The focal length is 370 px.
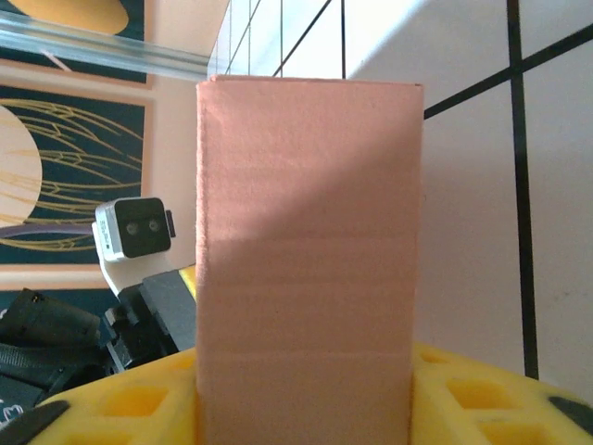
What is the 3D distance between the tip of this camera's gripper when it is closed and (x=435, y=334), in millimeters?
63

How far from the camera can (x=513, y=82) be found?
10.7cm

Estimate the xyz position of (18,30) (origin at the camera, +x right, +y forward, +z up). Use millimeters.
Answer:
(-469, 615, 332)

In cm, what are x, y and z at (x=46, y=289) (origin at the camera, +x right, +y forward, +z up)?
(-43.0, 62.5, -10.9)

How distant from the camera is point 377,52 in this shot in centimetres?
17.3

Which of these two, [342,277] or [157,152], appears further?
[157,152]

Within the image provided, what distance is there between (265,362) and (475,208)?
8.7 cm

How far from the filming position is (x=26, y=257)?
618mm

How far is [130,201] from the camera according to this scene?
257 mm

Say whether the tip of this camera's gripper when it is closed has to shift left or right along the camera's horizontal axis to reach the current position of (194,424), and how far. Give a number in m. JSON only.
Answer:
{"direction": "left", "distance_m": 0.022}

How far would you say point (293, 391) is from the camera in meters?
0.070

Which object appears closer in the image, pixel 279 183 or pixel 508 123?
pixel 279 183

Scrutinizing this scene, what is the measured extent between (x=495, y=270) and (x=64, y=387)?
0.290 m

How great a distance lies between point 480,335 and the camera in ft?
0.378

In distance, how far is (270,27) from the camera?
0.330 m

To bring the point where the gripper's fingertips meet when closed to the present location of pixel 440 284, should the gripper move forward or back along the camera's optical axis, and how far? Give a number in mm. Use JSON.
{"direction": "forward", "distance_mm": 39}

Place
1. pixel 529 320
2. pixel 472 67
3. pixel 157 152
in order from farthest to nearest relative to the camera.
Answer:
pixel 157 152 → pixel 472 67 → pixel 529 320

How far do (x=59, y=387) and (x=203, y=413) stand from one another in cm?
25.3

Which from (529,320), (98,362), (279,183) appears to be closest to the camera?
(279,183)

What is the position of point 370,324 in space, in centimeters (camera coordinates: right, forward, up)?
(1.4, 7.0, -1.9)

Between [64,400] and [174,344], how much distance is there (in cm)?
16.6

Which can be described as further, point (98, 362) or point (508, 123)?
point (98, 362)

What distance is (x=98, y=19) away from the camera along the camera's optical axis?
0.618 m

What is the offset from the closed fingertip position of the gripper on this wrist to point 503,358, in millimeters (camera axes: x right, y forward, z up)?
(59, 15, -5)

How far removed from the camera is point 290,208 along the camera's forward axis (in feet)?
0.222

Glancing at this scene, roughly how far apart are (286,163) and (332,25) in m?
0.187

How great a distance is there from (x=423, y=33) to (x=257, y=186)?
4.64 inches
